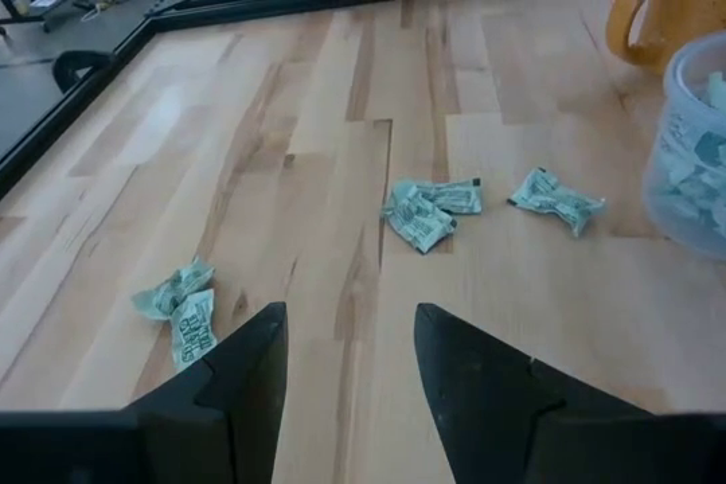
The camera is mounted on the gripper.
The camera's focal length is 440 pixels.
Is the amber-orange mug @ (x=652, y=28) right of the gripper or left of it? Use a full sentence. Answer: From the hand's current position, the amber-orange mug @ (x=652, y=28) is to the right.
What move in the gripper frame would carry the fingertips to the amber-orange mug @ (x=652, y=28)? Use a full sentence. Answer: It's 25.2 centimeters right, 10.0 centimeters up and 27.5 centimeters forward in the gripper's frame.
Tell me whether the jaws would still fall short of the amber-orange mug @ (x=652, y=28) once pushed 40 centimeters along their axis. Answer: Nope.
